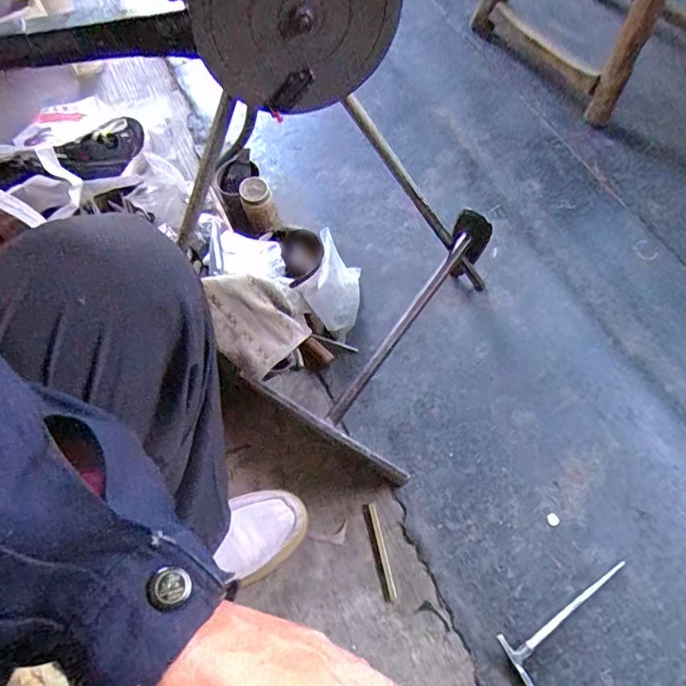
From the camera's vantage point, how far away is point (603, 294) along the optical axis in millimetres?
781

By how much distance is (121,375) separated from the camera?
317 millimetres

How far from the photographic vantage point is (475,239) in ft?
2.252

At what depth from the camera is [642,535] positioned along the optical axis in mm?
637

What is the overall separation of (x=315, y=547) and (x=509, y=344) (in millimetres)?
393

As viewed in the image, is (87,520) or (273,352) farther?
(273,352)

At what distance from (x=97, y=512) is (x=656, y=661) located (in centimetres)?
65.9

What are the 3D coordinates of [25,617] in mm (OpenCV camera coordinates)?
(-140, 121, 224)

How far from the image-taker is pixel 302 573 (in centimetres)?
62.4

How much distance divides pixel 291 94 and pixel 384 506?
19.21 inches

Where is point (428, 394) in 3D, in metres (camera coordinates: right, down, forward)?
(0.120, 0.072, 0.714)

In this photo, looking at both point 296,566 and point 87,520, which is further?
point 296,566

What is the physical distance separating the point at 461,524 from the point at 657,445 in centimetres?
29.2

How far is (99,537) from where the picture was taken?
9.07 inches

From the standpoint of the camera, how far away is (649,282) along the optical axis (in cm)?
78.2

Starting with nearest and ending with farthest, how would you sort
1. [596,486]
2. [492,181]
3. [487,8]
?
[596,486] < [492,181] < [487,8]

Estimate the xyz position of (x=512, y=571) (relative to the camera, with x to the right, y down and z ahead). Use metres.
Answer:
(0.208, 0.279, 0.622)

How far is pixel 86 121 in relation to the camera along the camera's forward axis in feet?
2.943

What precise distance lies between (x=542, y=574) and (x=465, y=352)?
0.302m

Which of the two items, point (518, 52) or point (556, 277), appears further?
point (518, 52)

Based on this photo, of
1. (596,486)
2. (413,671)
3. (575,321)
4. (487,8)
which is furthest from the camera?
(487,8)

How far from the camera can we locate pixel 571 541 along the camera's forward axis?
25.06 inches

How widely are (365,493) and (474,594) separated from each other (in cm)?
17.6
